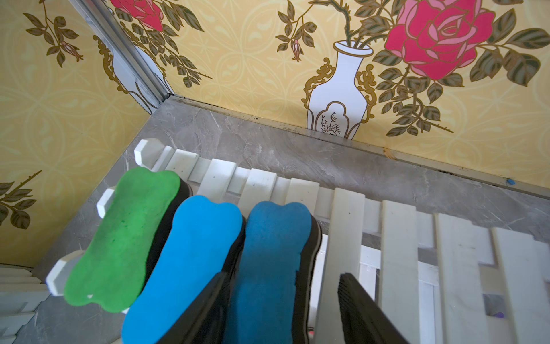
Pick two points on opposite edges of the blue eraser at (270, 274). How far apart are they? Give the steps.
True span ≈ 3.6 cm
Edges: (238, 270), (310, 280)
Span in pixels = sqrt((310 - 238)^2 + (280 - 270)^2) = 73 px
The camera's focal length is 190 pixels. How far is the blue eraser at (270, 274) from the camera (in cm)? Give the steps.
Depth = focal length * true span / span in pixels = 190 * 3.6 / 73 = 9.4 cm
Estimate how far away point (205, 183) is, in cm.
14.0
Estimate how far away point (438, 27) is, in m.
0.27
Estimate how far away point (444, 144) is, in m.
0.42
